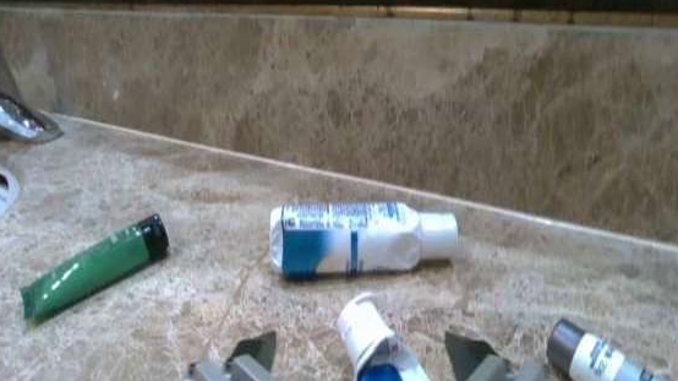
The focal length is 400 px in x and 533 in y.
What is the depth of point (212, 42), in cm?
45.8
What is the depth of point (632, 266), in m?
0.30
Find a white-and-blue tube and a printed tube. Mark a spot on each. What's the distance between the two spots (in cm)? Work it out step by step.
White-and-blue tube: pixel (362, 333), depth ≈ 21.7 cm
Printed tube: pixel (355, 237), depth ≈ 28.7 cm
Gap in the image plane ≈ 3.7 cm
Depth gap = 28.7 - 21.7 = 7.0 cm
Distance = sqrt(gap in the image plane^2 + depth gap^2) = sqrt(3.7^2 + 7.0^2) = 7.9 cm
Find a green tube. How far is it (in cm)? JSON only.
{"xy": [93, 268], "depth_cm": 29.7}
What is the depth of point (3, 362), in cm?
25.2
